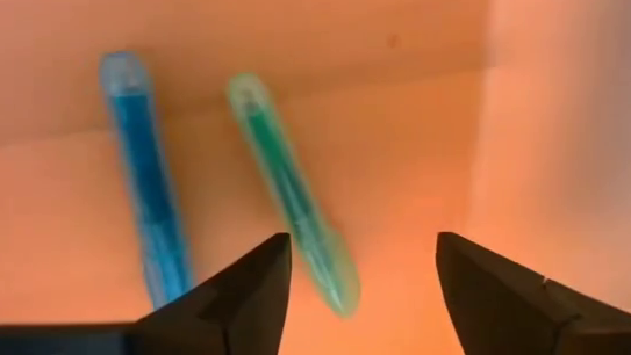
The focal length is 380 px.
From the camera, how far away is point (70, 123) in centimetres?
9.7

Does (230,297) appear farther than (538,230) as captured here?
No

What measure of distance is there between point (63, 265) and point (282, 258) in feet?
0.249

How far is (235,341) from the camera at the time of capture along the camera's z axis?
2.44 inches

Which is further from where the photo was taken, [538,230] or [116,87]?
[538,230]

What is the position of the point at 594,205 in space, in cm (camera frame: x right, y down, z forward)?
(11.6, 1.2, 14.9)

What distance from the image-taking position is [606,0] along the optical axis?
0.339 feet

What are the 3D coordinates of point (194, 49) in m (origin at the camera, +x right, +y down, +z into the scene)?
(-0.029, -0.031, 0.092)

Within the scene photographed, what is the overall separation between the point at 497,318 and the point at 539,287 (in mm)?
10

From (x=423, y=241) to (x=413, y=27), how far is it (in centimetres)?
7.9

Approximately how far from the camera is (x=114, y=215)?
0.113m

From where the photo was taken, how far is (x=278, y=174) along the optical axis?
113 mm

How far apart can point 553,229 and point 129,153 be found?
16.0 centimetres

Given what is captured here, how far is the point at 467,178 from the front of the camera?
0.129m

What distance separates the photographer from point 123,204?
11.1 centimetres

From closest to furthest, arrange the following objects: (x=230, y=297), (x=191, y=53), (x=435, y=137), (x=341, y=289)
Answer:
(x=230, y=297) → (x=191, y=53) → (x=435, y=137) → (x=341, y=289)

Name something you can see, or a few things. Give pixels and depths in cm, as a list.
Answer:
- blue marker (150, 189): 10.7 cm
- green marker (296, 208): 11.9 cm

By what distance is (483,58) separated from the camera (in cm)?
10.6
